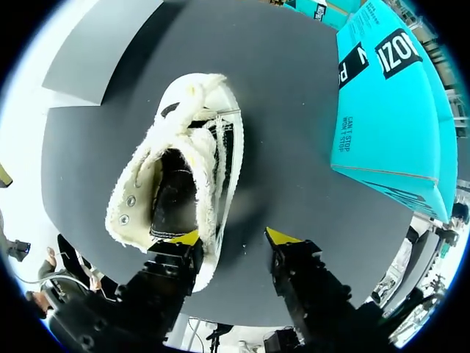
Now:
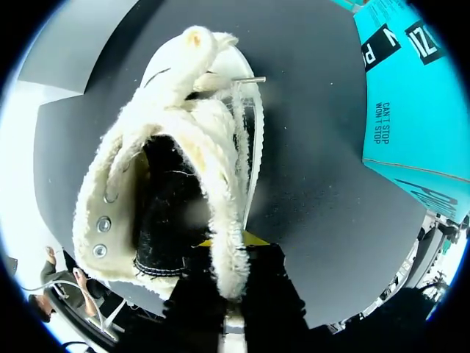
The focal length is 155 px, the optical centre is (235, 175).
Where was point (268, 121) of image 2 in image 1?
[248, 137]
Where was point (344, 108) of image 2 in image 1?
[316, 123]
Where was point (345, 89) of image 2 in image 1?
[318, 106]
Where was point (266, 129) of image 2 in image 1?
[246, 144]
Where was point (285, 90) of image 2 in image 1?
[264, 112]
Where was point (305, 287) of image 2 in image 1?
hidden
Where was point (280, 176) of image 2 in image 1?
[258, 178]
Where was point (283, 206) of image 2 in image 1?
[261, 202]
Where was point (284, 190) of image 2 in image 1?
[262, 189]
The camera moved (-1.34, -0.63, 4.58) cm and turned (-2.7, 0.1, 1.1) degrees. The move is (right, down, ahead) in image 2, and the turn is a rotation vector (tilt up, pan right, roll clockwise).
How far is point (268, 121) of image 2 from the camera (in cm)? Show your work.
In image 1: (248, 137)
Lens distortion: small
With the camera's turn undone = (248, 137) rotated by (2.7, -0.1, -1.1) degrees = (247, 129)
Parallax in x = 247 - 268 = -21 px
Pixels from centre = 247 - 235 = 12 px
Depth = (focal length * move right - pixels from centre * move ahead) / parallax = (155 * (-1.34) - 12 * 4.58) / (-21) = (-207.7 - 54.96) / (-21) = -262.66 / (-21) = 12.5 cm
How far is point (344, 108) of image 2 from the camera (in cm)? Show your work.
In image 1: (316, 123)
Lens distortion: too large to triangulate
Depth by eye ~ 12.3 cm
